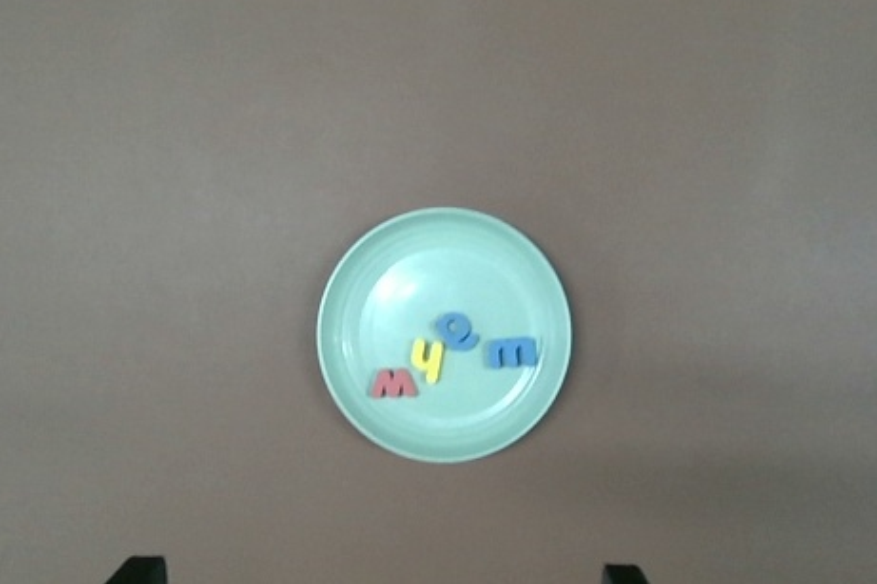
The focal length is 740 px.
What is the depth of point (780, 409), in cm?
59.5
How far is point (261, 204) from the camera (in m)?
0.608
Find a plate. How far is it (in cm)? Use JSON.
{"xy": [446, 312], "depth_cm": 59.9}
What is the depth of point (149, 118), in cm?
61.0
